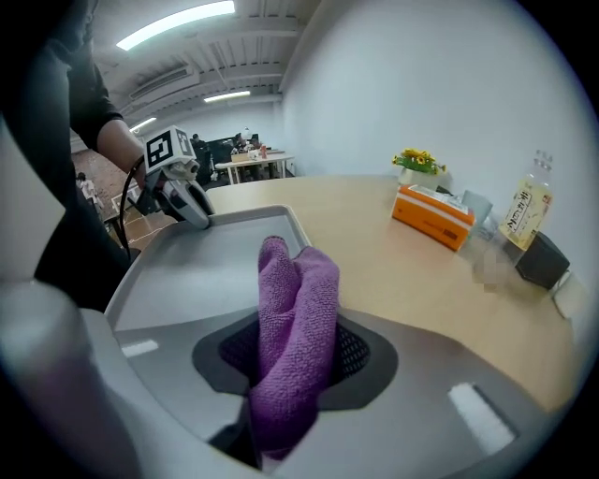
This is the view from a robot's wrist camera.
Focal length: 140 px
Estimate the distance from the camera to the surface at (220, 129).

3.442 m

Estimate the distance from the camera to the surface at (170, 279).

0.144 m

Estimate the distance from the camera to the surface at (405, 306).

0.124 m

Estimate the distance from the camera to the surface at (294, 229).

0.215 m

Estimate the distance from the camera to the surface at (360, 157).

0.988 m

